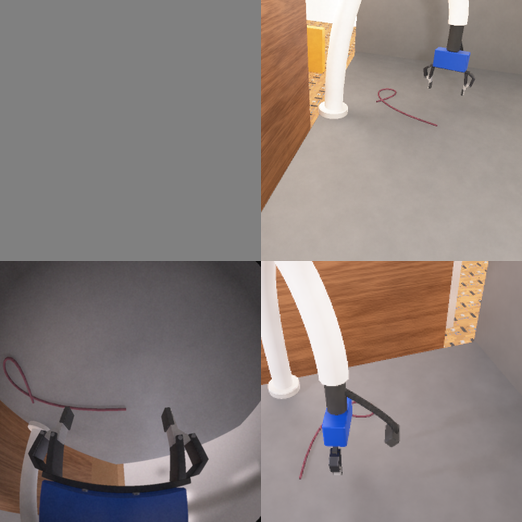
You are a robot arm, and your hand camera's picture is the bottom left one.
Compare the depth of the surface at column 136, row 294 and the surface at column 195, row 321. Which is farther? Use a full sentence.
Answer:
Comparing the surface at column 136, row 294 with the surface at column 195, row 321, the object at greater depth is the surface at column 195, row 321.
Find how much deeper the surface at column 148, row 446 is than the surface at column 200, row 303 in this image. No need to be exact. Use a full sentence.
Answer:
Seen from the camera, the surface at column 148, row 446 lies further off than the surface at column 200, row 303 by about 380 mm.
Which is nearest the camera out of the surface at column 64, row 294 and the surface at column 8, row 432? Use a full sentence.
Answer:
Of the surface at column 8, row 432 and the surface at column 64, row 294, the one nearer the lens is the surface at column 64, row 294.
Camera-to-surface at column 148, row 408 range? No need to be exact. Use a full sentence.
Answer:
The z-distance from the camera to the surface at column 148, row 408 is 258 mm.
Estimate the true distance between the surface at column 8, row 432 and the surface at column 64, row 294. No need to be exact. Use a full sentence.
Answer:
In the real scene, the surface at column 8, row 432 and the surface at column 64, row 294 are separated by 666 mm, point to point.
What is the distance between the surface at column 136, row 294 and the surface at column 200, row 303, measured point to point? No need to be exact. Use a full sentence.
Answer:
In the real scene, the surface at column 136, row 294 and the surface at column 200, row 303 are separated by 91 mm, point to point.
